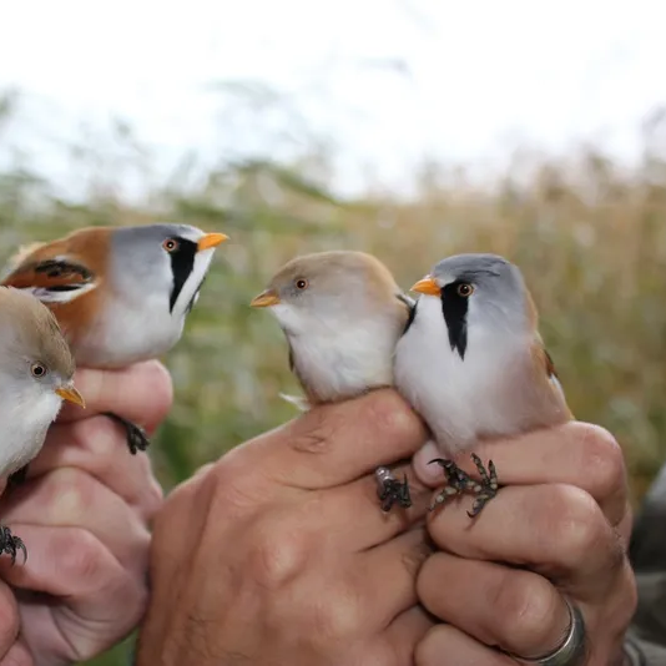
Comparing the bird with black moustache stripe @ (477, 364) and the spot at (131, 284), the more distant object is the spot at (131, 284).
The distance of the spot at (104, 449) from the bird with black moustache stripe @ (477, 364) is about 131 mm.
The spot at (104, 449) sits 421 mm from the camera.
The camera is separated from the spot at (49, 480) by 413 mm.
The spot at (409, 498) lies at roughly 369 mm from the camera.
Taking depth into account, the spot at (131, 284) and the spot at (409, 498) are 105 mm apart.
